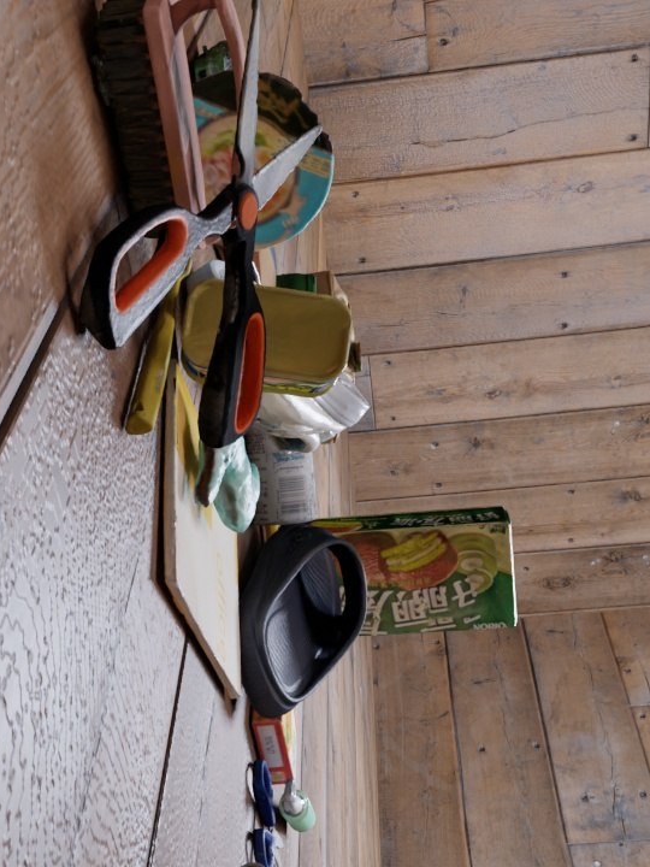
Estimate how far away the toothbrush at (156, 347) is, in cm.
61.1
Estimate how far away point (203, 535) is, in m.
0.70
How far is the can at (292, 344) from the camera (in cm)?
66.4
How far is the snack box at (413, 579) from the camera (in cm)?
113.6
